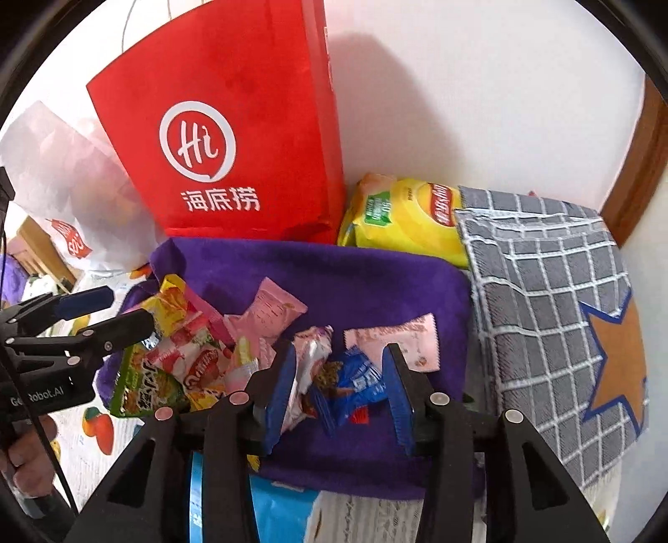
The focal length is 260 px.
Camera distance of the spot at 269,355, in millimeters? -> Approx. 149mm
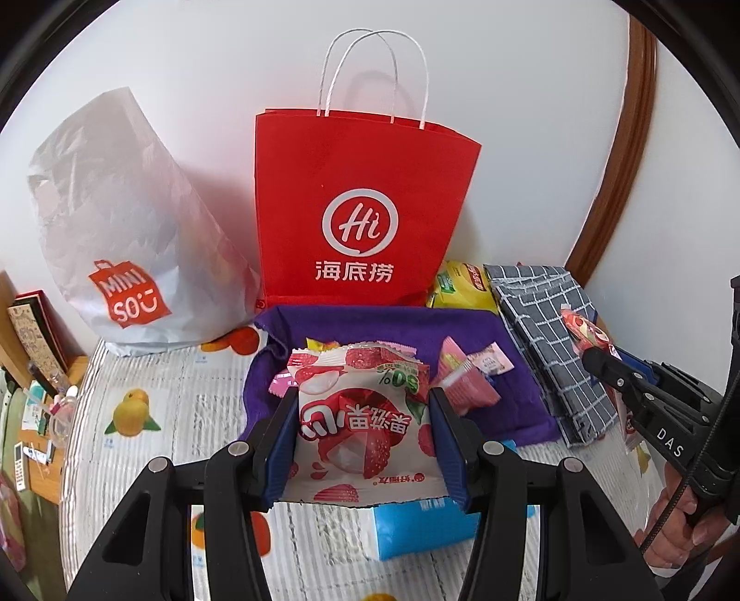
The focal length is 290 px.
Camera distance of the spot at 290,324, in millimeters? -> Approx. 362mm
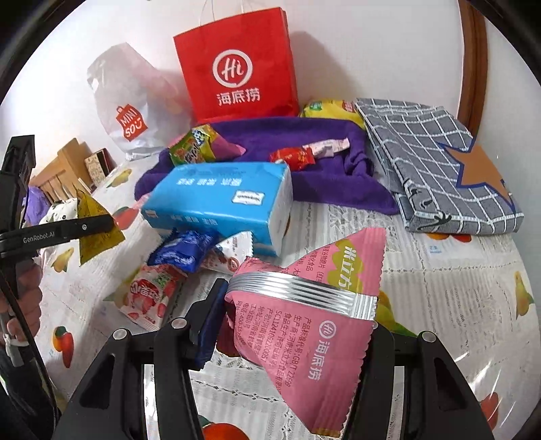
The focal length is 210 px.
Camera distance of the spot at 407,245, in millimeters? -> Approx. 190mm
